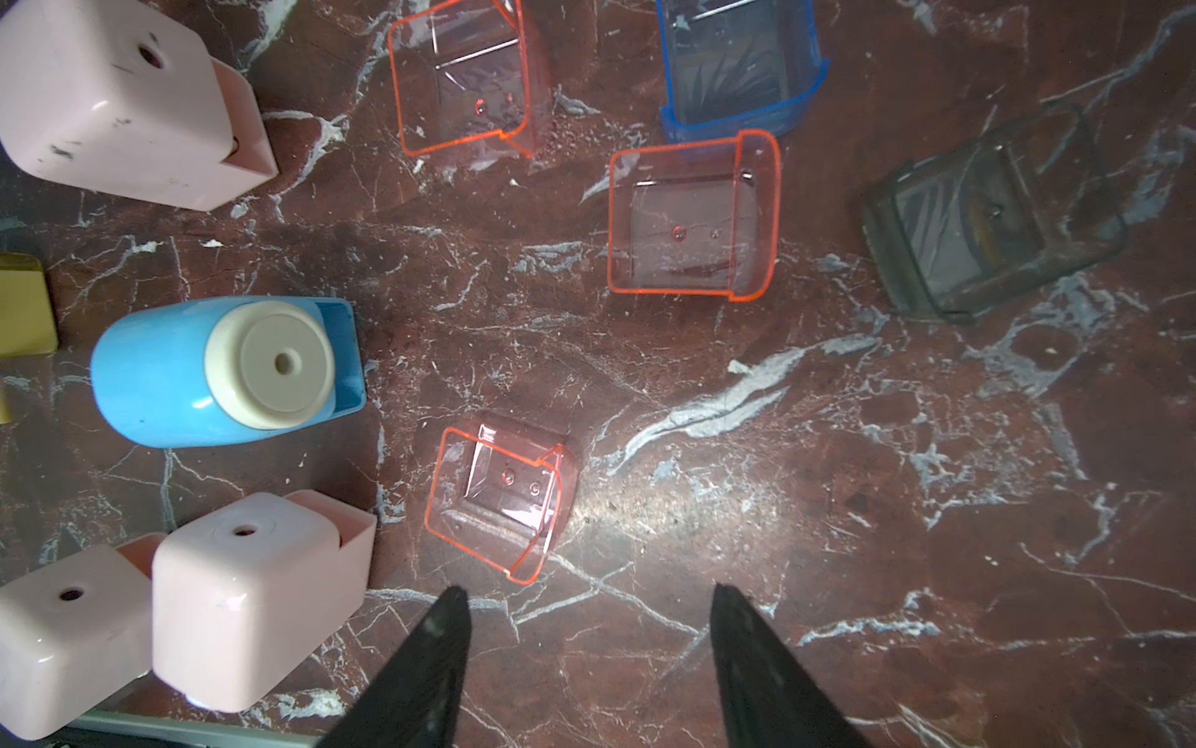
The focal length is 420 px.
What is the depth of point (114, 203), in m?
0.261
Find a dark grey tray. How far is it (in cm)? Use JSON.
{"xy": [990, 215], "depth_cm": 16.0}
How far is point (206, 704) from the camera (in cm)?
17.7
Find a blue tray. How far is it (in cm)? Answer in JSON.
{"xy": [737, 64], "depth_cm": 17.3}
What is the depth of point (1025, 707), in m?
0.177
